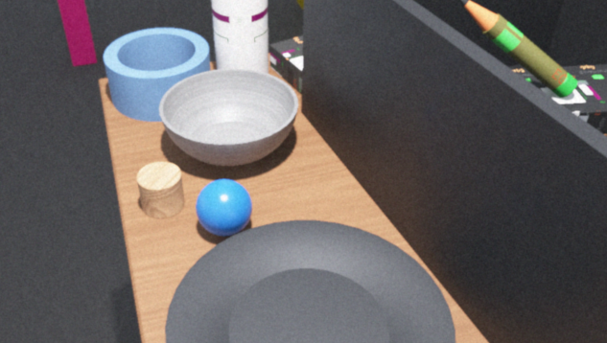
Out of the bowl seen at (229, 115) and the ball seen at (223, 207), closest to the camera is the ball.
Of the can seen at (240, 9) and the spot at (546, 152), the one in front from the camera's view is the spot at (546, 152).
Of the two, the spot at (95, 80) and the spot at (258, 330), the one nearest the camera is the spot at (258, 330).
